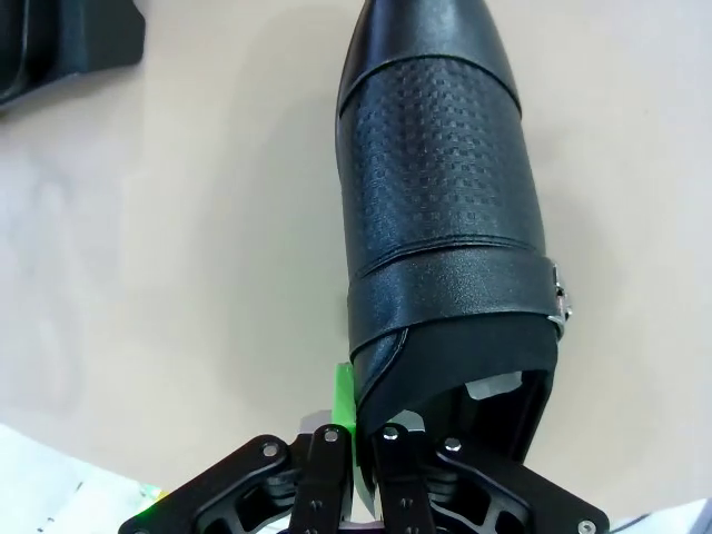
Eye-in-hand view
Operator: Estimate depth: the glossy black shoe at pixel (439, 200). (Unit: inches) Reply in plain English.
Robot: 4.4 inches, roughly.
Operator: What's the depth of the spot at (555, 500) in this frame? (Unit: inches) Reply in plain English.
Robot: 2.9 inches.
Operator: which is deeper the spot at (525, 512) or the spot at (446, 302)
Reply in plain English.
Robot: The spot at (446, 302) is further.
Operator: What distance separates the glossy black shoe at pixel (439, 200) from the spot at (525, 512)? (Unit: inches) Reply in plain English.
Robot: About 3.3 inches, straight-line.
Operator: What's the range from the camera to the spot at (71, 455)? (Unit: inches) Reply in plain English.
Robot: The spot at (71, 455) sits about 14.3 inches away.
Operator: What's the additional depth of the spot at (616, 447) compared with the spot at (101, 60)? (Unit: inches) Reply in plain English.
Robot: 1.9 inches more distance.
Operator: From the camera's point of view, is the spot at (124, 466) more than 7 inches away?
Robot: Yes.
